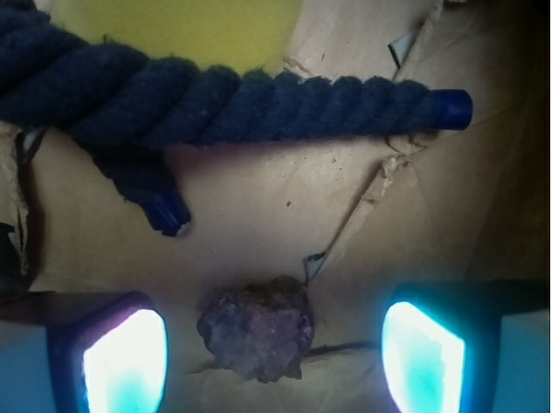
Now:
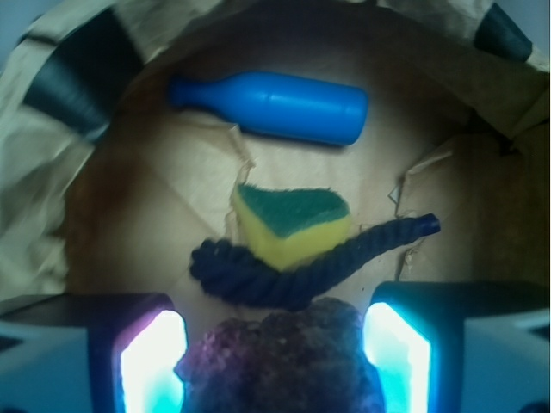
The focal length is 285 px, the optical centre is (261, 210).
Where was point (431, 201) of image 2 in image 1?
[459, 85]
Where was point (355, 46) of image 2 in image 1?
out of view
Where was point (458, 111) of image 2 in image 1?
out of view
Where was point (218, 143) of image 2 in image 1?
out of view
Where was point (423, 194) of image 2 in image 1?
[449, 65]
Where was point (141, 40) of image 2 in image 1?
out of view
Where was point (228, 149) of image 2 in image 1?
out of view
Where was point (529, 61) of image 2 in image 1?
out of view
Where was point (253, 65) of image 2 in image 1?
out of view
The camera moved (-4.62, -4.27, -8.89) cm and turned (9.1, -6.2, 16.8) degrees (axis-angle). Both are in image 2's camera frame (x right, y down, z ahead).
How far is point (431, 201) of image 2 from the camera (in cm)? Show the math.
Same point in image 1: (459, 85)
Lens distortion: too large to triangulate
Estimated depth ≈ 18.3 cm
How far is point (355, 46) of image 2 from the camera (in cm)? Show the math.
Same point in image 1: out of view, so can't triangulate
Estimated depth ≈ 15.6 cm
